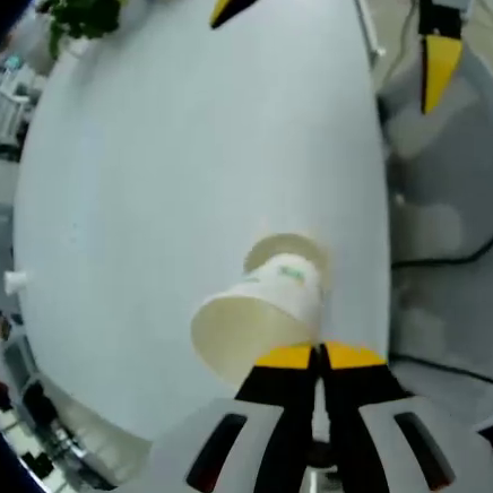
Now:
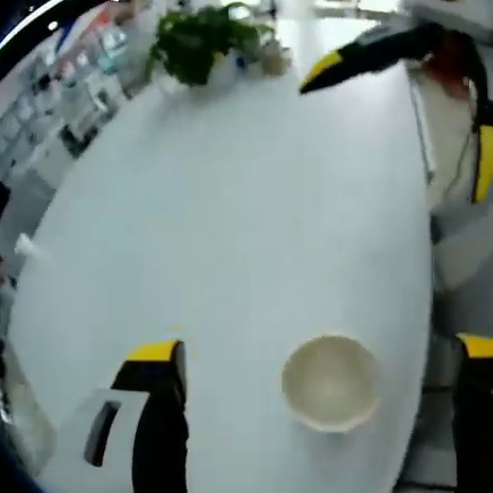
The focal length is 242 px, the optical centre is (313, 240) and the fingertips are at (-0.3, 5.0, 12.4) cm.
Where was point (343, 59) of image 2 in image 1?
out of view
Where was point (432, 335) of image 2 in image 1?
[393, 208]
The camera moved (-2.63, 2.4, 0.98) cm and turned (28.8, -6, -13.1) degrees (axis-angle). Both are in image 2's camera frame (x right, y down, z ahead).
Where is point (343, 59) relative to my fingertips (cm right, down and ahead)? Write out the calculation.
Match in image 1: out of view, so can't triangulate
Depth by eye ≈ 15.7 cm
Right of the camera ≈ 2.5 cm
Down from the camera ≈ -14.9 cm
From the fingertips = (right, down, depth) − fingertips = (2.5, -14.9, 15.7) − (-0.3, 5.0, 12.4) = (2.8, -19.9, 3.3) cm
Between the fingers? no
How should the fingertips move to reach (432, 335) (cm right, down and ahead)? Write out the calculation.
Match in image 1: (393, 208)
Lens distortion: too large to triangulate
Depth by eye ≈ 28.8 cm
Right of the camera ≈ 16.6 cm
Down from the camera ≈ 13.2 cm
From the fingertips = (right, down, depth) − fingertips = (16.6, 13.2, 28.8) − (-0.3, 5.0, 12.4) = (16.9, 8.2, 16.4) cm
Between the fingers? no
